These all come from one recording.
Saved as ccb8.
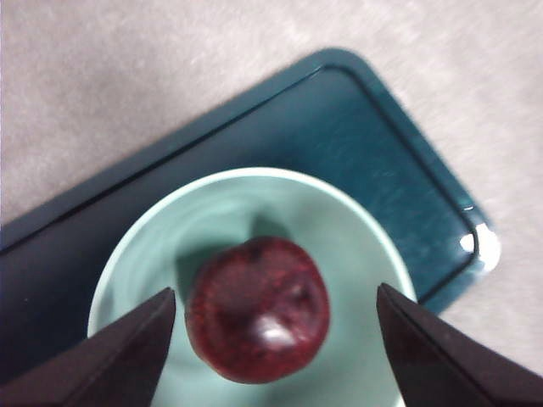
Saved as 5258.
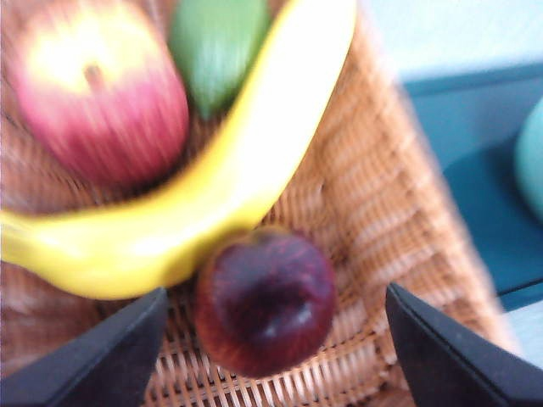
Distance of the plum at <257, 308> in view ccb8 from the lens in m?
0.149 m.
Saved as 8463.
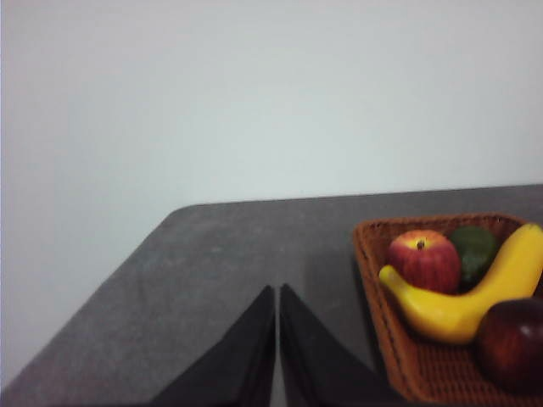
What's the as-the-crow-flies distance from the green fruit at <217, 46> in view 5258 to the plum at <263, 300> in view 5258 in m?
0.133 m.
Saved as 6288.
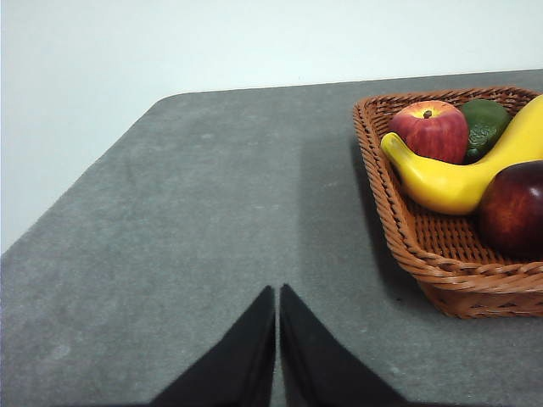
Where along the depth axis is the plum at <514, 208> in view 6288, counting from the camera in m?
0.252 m.
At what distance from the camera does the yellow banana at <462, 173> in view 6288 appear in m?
0.296 m.
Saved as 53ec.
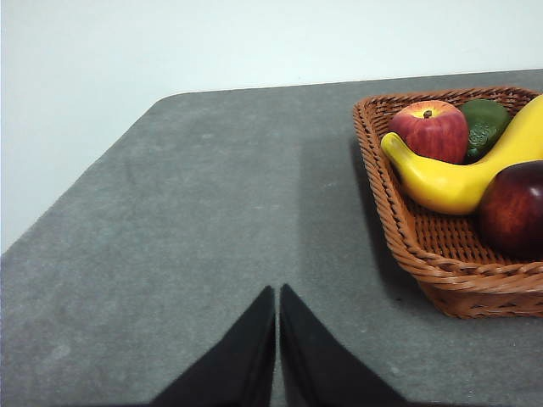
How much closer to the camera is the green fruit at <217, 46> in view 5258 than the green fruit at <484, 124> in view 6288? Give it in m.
0.162 m.
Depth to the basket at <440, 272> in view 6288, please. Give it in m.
0.203 m.
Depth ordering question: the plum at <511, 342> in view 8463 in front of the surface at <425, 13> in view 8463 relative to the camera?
Yes.
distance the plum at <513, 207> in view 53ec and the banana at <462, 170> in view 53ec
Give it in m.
0.057 m.
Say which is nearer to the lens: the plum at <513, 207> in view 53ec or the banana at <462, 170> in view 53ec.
The plum.
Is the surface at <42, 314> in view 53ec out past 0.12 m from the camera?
Yes.
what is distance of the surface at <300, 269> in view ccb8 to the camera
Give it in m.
0.162 m.
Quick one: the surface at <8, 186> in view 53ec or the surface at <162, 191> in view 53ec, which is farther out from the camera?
The surface at <8, 186> in view 53ec.
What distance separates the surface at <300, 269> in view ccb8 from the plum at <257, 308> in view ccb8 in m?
0.025 m.
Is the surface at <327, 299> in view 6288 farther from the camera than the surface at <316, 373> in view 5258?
Yes.
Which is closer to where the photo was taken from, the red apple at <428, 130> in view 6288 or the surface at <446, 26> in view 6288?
The red apple at <428, 130> in view 6288.
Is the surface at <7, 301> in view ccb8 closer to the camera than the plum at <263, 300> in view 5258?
No.
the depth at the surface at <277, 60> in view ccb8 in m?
0.239 m.
